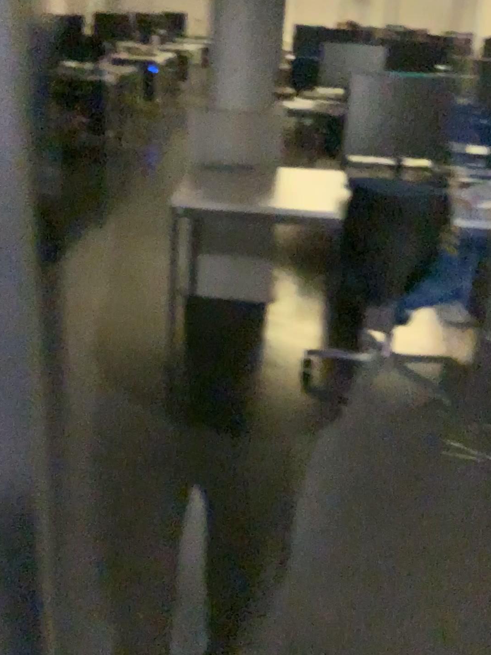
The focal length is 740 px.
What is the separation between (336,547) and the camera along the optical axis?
2.18 metres

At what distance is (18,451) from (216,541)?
1.56 m

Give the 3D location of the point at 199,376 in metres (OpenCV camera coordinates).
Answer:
(-0.06, 0.07, 1.01)

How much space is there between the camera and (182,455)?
1063mm

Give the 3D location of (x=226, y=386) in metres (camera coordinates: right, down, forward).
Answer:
(-0.03, 0.08, 0.99)

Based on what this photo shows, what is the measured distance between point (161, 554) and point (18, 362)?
106 centimetres

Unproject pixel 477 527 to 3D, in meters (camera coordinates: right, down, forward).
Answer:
(0.72, 0.62, 2.31)

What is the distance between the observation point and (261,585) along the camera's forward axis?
1136 millimetres

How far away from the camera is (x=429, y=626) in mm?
1906

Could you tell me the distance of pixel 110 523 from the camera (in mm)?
2152

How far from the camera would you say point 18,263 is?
15.9 inches

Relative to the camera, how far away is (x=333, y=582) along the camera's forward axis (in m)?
2.04

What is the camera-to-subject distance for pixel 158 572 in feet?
5.70

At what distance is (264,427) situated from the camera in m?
1.01
